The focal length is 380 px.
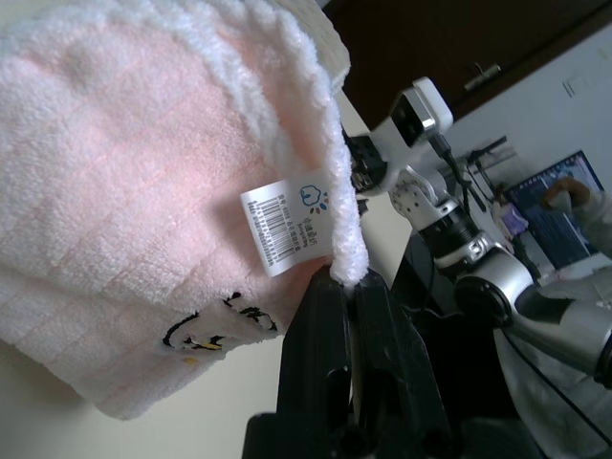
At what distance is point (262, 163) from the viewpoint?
0.126 metres

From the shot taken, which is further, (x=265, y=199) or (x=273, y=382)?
(x=273, y=382)

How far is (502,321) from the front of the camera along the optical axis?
15.47 inches

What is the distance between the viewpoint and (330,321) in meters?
0.087

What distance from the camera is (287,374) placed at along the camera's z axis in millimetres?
78

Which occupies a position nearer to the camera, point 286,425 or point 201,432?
point 286,425

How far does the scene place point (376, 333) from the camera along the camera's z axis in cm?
8.5

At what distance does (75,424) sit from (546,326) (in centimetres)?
40.3

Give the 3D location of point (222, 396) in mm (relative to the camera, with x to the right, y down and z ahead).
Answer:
(-58, 113, 262)

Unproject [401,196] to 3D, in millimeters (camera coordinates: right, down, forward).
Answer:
(108, -43, 428)

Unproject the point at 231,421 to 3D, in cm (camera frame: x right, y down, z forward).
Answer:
(-5.1, 12.9, 26.0)

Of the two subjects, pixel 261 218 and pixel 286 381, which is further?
pixel 261 218

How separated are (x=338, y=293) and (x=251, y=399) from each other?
0.711ft

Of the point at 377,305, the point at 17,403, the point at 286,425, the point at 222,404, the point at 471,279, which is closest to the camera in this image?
the point at 286,425

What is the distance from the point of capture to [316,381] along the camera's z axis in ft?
0.242

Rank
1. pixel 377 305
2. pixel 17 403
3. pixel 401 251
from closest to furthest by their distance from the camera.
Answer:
pixel 377 305
pixel 17 403
pixel 401 251

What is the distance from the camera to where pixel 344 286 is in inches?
4.04

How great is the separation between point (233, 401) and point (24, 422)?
12.5 centimetres

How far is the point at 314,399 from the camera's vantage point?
0.233 feet

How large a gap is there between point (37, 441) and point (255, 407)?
13.8 cm

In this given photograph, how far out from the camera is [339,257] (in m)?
0.105
